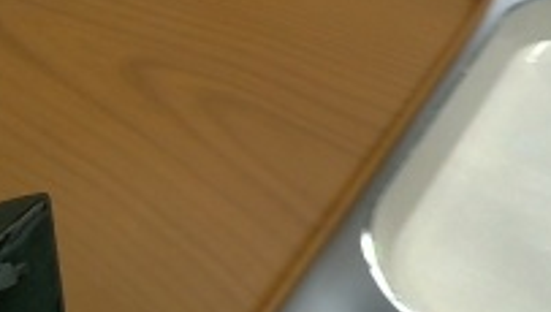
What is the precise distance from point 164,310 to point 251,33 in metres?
0.12

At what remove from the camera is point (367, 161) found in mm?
200

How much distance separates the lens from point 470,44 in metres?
0.23

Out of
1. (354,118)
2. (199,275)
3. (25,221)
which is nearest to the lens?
(25,221)

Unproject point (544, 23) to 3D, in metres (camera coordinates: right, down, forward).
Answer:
(0.103, -0.051, 0.224)

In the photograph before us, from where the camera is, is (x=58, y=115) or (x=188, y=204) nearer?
(x=188, y=204)

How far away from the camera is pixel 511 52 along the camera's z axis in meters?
0.22

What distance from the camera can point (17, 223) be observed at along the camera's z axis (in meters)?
0.08

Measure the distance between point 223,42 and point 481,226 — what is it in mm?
126

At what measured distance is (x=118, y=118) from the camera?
0.22 meters

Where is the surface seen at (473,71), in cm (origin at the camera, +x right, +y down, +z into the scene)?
(7.0, -3.0, 20.7)

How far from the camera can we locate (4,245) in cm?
7.4

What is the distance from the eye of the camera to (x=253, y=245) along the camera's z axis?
0.18 meters

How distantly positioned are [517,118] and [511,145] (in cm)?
1.3

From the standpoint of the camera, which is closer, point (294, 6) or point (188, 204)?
point (188, 204)

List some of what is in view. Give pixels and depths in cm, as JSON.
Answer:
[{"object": "wooden tray", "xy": [58, 44], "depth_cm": 25.1}]

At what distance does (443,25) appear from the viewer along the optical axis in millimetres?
238
